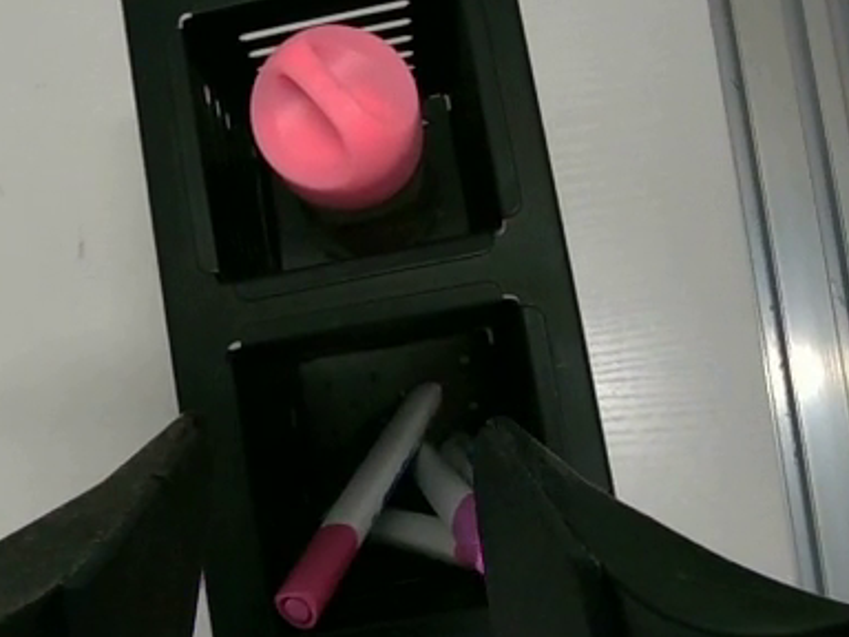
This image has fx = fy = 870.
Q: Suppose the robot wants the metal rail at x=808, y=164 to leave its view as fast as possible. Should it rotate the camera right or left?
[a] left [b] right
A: [a] left
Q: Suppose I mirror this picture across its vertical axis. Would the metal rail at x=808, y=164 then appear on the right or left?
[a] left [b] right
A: [a] left
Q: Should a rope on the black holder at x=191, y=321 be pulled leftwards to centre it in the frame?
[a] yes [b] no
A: [b] no
